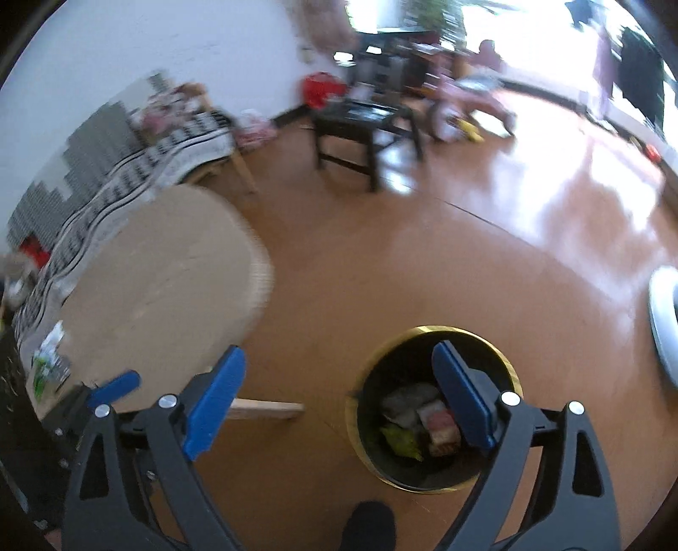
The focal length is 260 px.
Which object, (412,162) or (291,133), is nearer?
(412,162)

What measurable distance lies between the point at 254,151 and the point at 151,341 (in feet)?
5.570

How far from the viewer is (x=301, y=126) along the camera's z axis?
167.3 centimetres

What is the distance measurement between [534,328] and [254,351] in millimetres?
783

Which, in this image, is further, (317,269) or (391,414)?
(317,269)

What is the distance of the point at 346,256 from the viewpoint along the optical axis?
82.3 cm

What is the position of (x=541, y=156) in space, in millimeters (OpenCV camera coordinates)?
(1066, -644, 952)

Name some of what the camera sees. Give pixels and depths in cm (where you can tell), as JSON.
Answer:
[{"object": "round beige table", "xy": [160, 275], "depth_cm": 29.6}, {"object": "black-and-white cover", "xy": [126, 169]}, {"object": "black side table", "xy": [364, 123], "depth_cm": 82.3}, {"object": "crumpled wrapper", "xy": [49, 360]}]

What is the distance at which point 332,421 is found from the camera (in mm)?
542

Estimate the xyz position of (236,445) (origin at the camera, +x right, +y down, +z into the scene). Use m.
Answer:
(-0.272, 0.439, 0.541)

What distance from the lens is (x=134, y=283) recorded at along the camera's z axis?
0.308m

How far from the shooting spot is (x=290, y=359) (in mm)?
658

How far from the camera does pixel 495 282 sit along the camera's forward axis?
64.6 centimetres

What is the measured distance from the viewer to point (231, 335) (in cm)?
21.9

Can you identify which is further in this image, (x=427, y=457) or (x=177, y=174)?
(x=177, y=174)

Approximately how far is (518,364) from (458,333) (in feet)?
1.095

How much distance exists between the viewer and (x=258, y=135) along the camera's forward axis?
60.76 inches

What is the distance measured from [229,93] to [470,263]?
180.7cm
